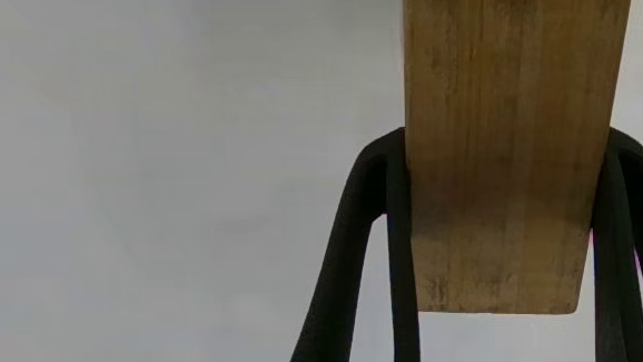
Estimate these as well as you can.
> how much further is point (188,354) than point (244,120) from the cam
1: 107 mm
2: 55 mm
2: 55 mm
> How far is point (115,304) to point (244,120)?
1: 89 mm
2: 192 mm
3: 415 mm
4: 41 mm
1: 89 mm
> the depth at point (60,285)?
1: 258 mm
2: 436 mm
1: 258 mm
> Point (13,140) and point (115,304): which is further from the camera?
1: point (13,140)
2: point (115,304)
2: point (115,304)
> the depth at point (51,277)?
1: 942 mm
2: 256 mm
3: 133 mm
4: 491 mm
2: 256 mm
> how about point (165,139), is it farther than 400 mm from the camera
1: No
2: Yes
1: No
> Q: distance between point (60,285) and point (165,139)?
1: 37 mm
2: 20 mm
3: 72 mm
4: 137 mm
3: 72 mm
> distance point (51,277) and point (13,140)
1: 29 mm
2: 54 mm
2: 54 mm
